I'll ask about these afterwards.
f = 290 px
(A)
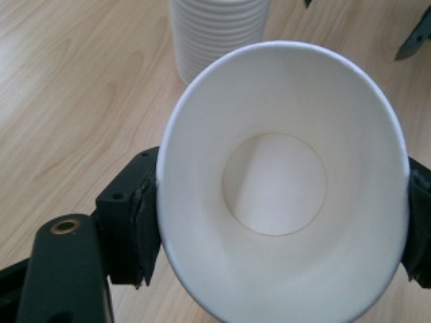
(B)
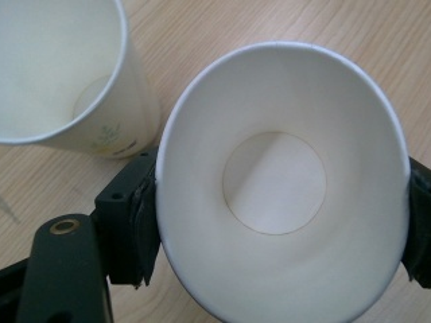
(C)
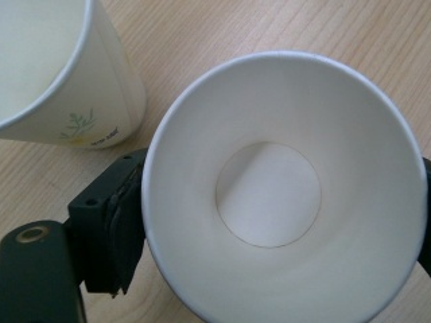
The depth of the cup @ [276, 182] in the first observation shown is 132 millimetres.
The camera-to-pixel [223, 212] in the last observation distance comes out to 141 millimetres.
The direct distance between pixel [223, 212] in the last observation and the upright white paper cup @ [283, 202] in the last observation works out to 29 millimetres.
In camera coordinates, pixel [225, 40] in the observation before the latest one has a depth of 188 millimetres.
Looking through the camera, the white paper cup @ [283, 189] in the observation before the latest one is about 139 millimetres away.
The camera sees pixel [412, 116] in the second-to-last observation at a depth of 166 millimetres.
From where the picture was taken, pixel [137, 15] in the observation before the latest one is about 198 millimetres away.
